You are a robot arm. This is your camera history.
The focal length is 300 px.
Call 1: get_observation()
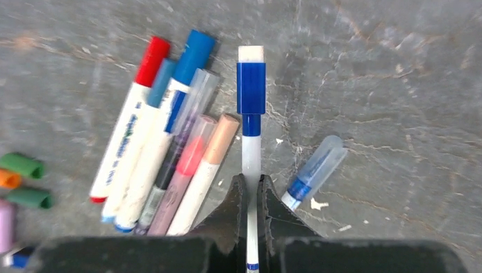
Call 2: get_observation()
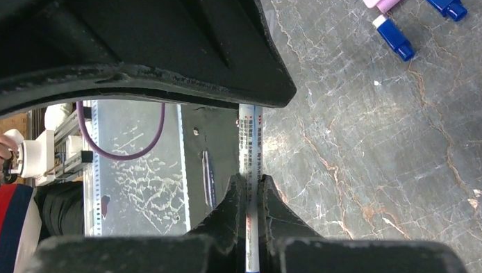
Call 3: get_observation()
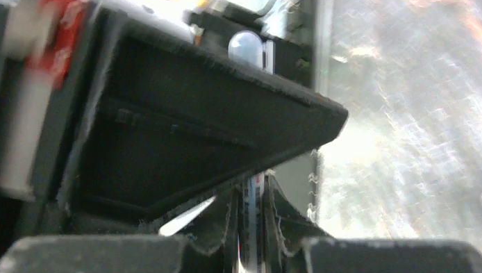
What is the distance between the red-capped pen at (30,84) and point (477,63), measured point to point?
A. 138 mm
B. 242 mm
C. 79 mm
B. 242 mm
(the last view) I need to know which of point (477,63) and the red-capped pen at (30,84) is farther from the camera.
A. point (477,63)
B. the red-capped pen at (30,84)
A. point (477,63)
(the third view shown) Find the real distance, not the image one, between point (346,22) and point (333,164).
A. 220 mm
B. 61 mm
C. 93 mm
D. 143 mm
D. 143 mm
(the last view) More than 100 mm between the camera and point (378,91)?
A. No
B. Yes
B. Yes
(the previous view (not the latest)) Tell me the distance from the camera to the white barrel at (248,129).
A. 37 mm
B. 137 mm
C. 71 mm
B. 137 mm
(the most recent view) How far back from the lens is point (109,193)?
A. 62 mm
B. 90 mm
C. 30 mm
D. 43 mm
B. 90 mm
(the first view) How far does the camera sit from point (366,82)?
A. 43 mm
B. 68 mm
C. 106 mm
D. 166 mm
D. 166 mm
